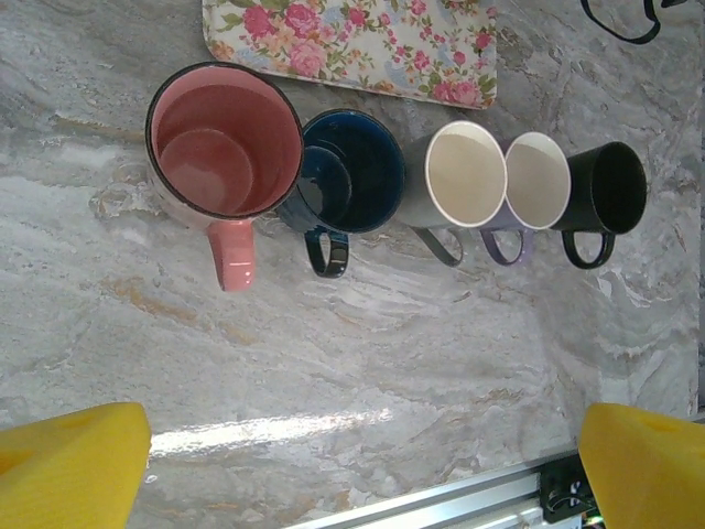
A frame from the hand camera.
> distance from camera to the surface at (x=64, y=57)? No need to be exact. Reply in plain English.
Depth: 30 cm.
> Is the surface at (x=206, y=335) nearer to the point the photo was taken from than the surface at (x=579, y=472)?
yes
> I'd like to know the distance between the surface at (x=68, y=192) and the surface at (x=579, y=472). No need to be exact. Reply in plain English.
They're about 61 cm apart.
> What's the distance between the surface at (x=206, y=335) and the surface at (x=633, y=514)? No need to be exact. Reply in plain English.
Somewhere around 32 cm.
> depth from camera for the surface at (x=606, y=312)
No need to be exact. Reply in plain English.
57 cm, roughly.
